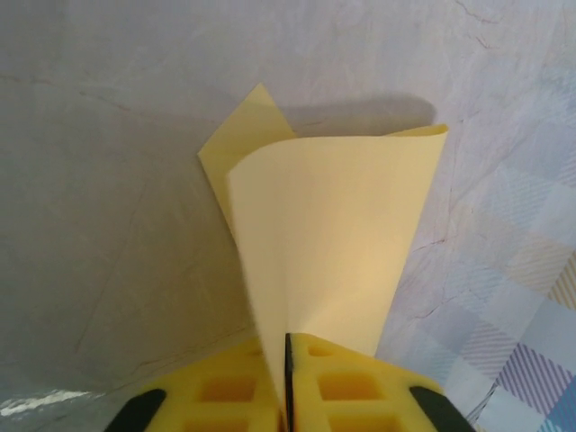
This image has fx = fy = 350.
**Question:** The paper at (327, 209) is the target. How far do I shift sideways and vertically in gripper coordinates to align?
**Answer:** right by 0.011 m, up by 0.034 m

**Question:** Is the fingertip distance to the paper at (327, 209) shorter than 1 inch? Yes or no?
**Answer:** no

